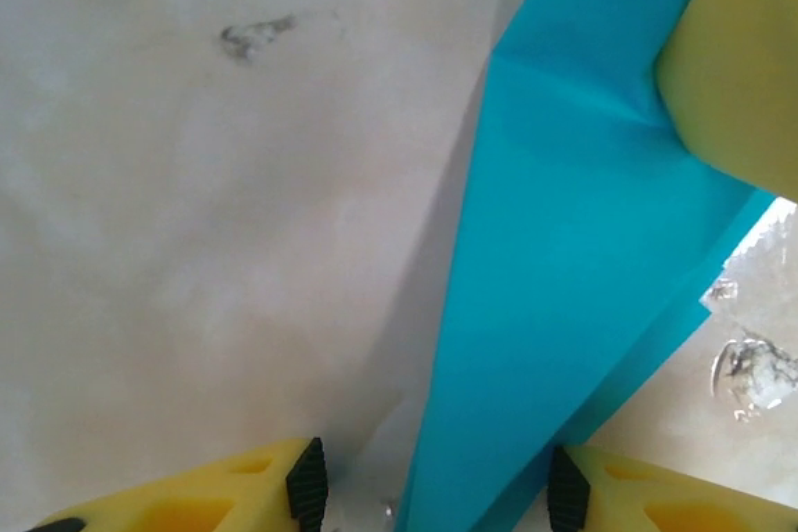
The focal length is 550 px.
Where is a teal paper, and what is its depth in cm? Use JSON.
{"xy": [599, 230], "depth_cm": 8.3}
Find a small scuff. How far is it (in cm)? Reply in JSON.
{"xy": [755, 371], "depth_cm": 8.8}
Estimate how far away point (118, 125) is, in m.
0.085
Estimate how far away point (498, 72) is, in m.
0.081
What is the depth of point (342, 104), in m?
0.083
